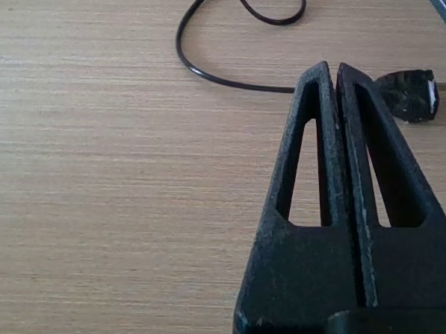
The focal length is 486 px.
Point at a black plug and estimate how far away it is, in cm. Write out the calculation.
Pixel: (410, 96)
Endpoints: (416, 69), (416, 123)
Size in the image = 123 - 69 = 54 px
Physical size ≈ 3.0 cm
Depth = focal length * physical size / size in the image = 486 * 3.0 / 54 = 27.0 cm
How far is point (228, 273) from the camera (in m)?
0.22
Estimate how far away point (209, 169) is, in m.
0.26
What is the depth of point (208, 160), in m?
0.26
